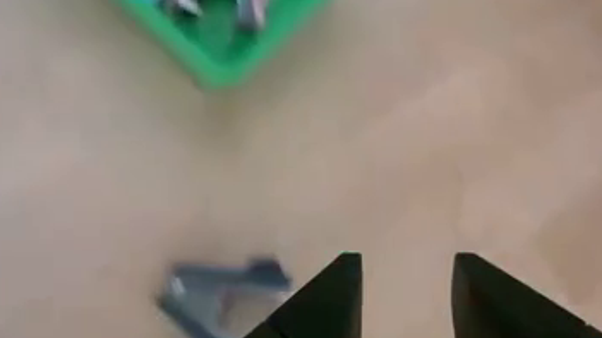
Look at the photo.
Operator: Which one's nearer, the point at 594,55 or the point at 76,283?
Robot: the point at 76,283
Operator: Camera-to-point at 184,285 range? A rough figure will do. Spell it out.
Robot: two hundred thirty-four millimetres
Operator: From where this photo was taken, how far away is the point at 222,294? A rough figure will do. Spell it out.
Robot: two hundred thirty-three millimetres
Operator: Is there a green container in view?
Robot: Yes, at the top.
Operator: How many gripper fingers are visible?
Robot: Two.
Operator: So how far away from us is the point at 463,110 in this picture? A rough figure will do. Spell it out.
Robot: two hundred ninety-three millimetres
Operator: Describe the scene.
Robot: A blurry view looks down on a beige surface, with part of a green container holding a few small items at the top. A grey-blue object with a darker end lies at the lower left. Two black gripper fingers reach in from the bottom edge.
